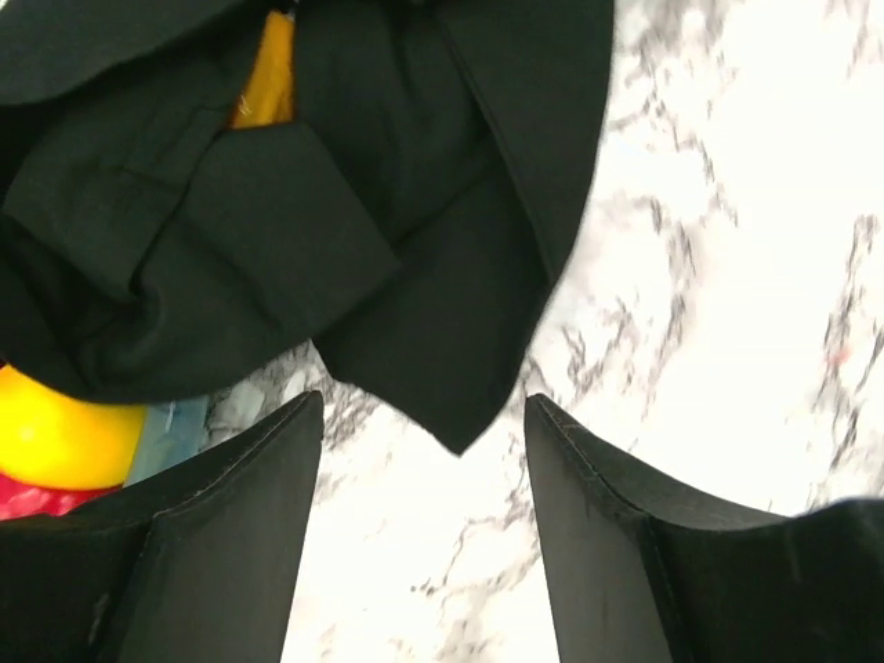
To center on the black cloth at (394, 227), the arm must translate left.
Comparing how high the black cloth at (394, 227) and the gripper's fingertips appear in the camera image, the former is higher.
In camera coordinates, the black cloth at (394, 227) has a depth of 0.278 meters.
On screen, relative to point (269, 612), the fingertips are higher.
